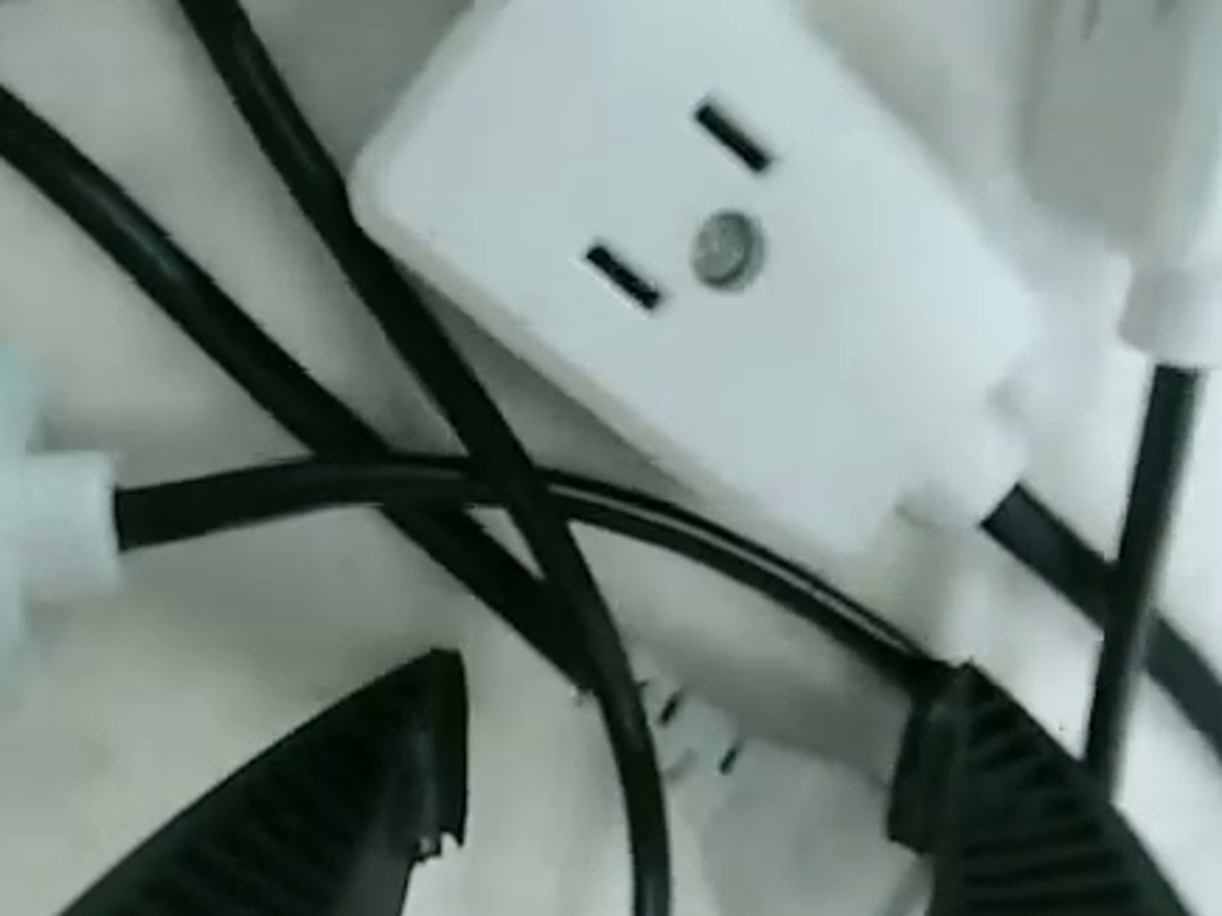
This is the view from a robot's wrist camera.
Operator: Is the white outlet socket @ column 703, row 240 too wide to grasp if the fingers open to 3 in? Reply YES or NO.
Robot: NO
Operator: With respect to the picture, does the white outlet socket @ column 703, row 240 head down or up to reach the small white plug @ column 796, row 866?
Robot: down
